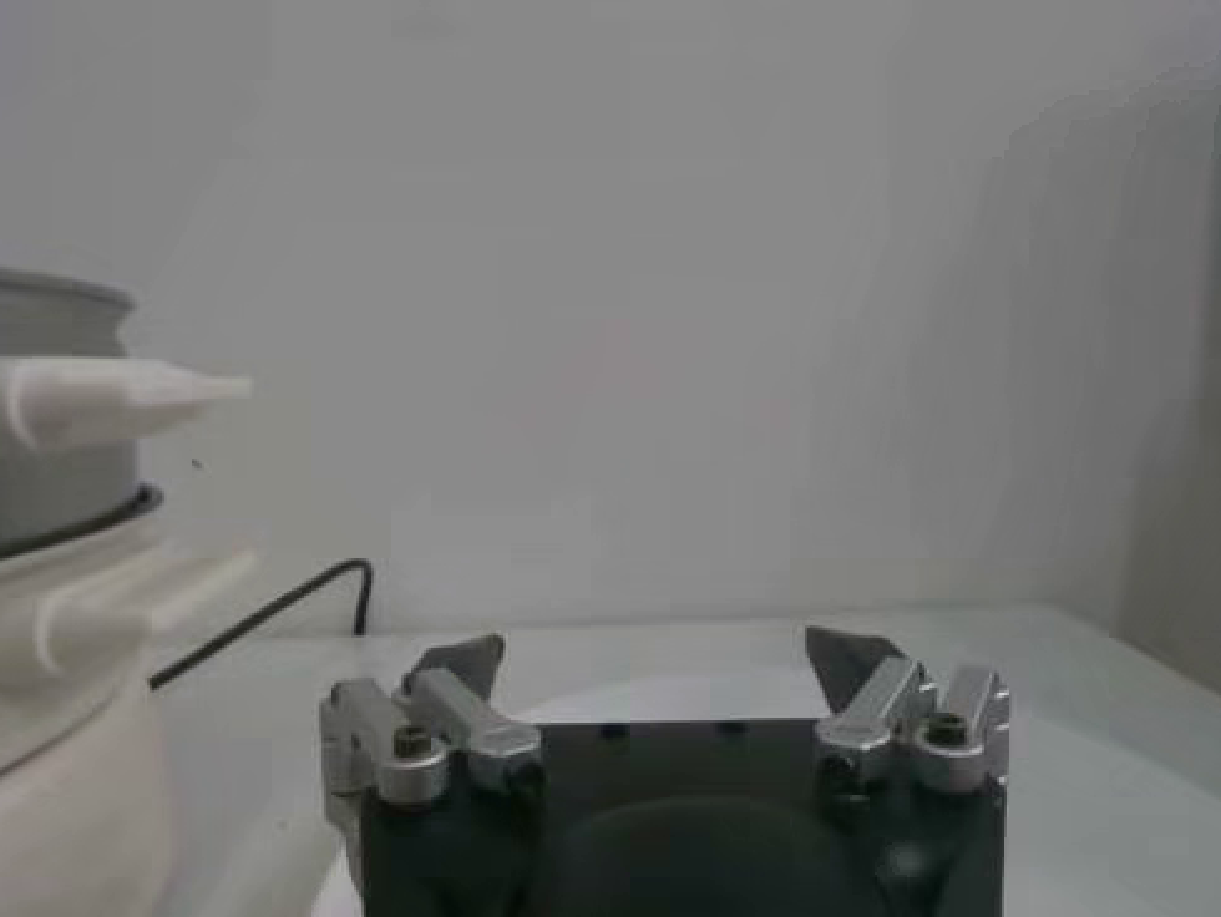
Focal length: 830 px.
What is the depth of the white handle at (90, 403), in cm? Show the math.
True span ≈ 2.2 cm
Edges: (90, 357), (90, 444)
Apparent span = 444 − 357 = 87 px
Depth = focal length × true span ÷ apparent span = 830 × 2.2 ÷ 87 = 21.0 cm
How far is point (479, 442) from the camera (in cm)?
58.0
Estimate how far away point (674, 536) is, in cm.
59.5
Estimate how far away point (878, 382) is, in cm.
58.3
